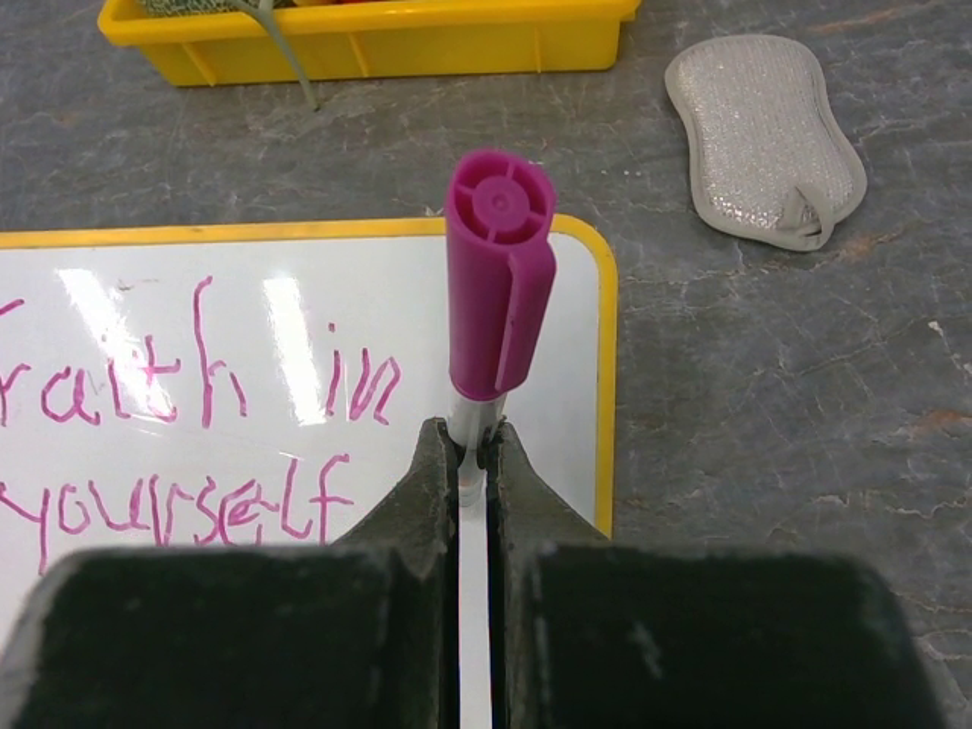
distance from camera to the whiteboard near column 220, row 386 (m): 0.213
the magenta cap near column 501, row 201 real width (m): 0.013
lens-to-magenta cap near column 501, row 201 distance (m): 0.065
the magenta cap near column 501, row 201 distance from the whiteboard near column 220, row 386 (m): 0.178
